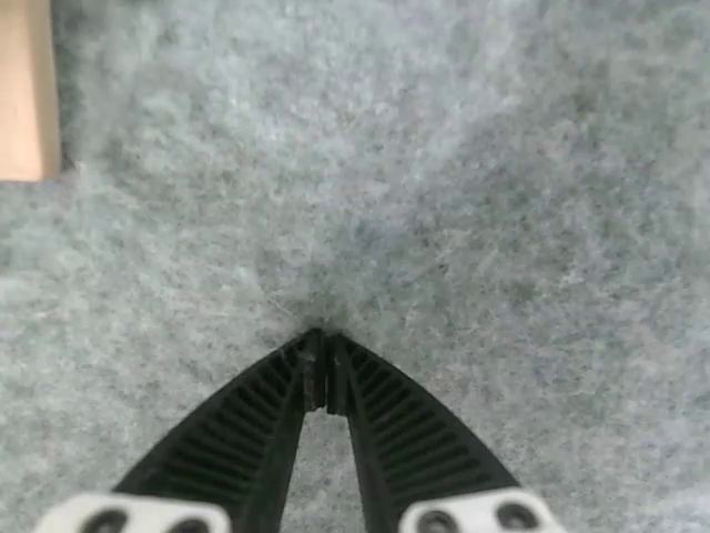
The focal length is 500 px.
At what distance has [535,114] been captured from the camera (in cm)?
10.5

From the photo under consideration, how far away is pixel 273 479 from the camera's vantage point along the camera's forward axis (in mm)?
91

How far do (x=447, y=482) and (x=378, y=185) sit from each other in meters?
0.06

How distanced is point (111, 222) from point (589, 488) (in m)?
0.14

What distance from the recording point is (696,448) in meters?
0.13

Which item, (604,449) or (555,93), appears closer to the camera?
(555,93)

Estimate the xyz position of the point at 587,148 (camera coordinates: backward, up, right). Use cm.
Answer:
(-10.7, 2.4, 5.0)

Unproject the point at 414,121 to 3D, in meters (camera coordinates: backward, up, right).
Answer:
(-0.105, 0.029, 0.014)

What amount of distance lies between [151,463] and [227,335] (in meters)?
0.04

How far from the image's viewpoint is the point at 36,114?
9.2 centimetres

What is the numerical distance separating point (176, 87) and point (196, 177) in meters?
0.02

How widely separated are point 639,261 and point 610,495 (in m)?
0.07

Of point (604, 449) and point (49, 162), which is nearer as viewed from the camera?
point (49, 162)

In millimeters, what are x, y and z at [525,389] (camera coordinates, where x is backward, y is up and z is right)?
(-124, -31, 43)

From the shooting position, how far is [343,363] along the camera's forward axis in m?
0.11

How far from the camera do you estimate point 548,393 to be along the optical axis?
0.12 metres

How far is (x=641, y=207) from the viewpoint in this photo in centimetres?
11.0

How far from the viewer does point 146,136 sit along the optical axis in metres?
0.11

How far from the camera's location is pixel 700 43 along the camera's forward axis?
0.10m

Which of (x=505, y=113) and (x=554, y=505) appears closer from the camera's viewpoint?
(x=505, y=113)

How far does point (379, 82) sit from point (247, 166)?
0.107ft
